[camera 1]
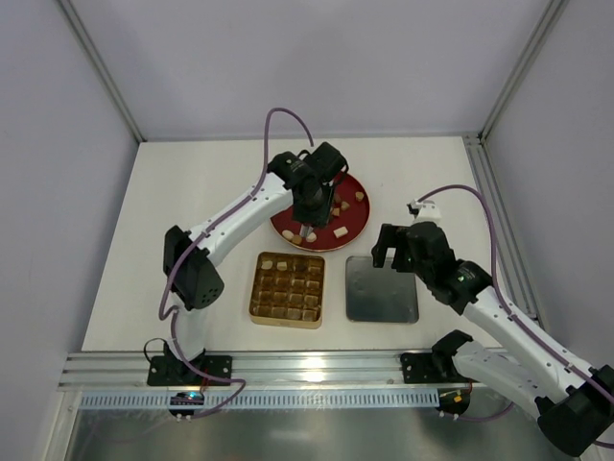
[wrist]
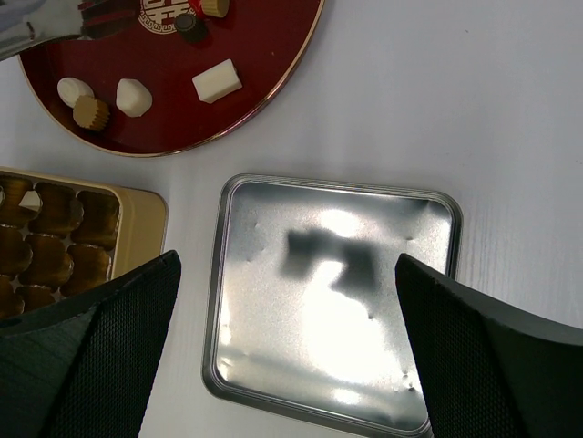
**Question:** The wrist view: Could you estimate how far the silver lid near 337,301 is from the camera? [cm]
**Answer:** roughly 27.9 cm

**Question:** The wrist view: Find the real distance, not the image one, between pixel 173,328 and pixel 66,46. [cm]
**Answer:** roughly 29.2 cm

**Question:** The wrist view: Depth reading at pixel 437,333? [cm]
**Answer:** roughly 10.7 cm

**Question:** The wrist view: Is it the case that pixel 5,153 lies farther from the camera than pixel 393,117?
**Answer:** yes

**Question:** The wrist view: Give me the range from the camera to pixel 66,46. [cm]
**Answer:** roughly 34.6 cm

